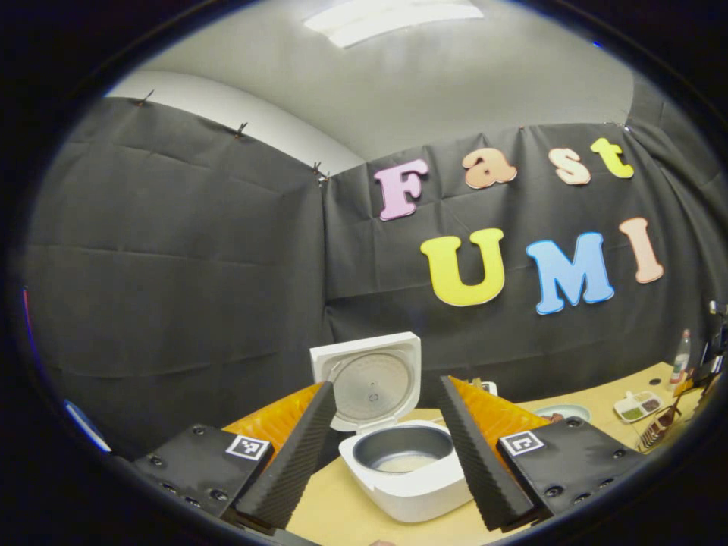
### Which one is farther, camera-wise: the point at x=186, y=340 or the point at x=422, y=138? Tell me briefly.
The point at x=422, y=138, I'd say.

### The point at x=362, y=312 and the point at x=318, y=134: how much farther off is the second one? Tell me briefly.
by 133.4 cm

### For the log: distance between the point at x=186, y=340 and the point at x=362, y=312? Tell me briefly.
I get 76.6 cm.

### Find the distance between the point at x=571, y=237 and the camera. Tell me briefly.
Around 67.0 cm.

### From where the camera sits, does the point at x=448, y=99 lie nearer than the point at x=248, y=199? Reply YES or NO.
NO

